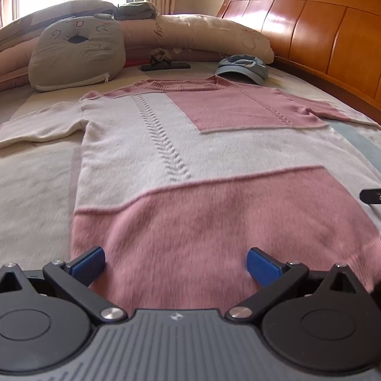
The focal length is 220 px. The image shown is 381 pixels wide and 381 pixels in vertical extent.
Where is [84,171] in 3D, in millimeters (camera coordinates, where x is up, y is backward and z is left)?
(21, -207, 109)

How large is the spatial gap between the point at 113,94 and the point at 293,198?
39.6 centimetres

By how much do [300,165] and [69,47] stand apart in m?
0.666

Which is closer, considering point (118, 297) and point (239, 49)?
point (118, 297)

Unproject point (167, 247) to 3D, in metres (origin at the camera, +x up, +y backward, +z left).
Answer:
(-0.041, -0.152, 0.016)

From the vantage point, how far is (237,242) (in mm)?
160

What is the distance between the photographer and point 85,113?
325mm

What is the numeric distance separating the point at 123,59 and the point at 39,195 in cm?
54.1

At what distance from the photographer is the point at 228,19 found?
1255mm

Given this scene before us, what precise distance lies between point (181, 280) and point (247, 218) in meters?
0.078

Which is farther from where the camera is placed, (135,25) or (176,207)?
(135,25)

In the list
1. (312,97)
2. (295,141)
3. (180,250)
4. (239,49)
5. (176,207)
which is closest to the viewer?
(180,250)

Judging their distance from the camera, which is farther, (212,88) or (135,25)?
(135,25)

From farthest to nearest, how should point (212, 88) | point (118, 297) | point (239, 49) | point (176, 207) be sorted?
point (239, 49) → point (212, 88) → point (176, 207) → point (118, 297)

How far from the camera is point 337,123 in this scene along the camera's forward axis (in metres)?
0.421

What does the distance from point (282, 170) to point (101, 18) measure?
0.745m

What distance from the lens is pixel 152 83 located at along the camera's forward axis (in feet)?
1.443

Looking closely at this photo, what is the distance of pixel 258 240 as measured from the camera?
0.534 ft

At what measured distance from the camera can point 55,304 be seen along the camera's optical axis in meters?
0.054

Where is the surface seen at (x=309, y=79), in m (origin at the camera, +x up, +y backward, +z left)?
(0.512, -0.804, -0.556)

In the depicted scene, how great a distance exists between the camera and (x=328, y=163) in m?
0.270

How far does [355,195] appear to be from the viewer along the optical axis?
0.719 ft

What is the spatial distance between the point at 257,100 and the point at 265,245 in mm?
368
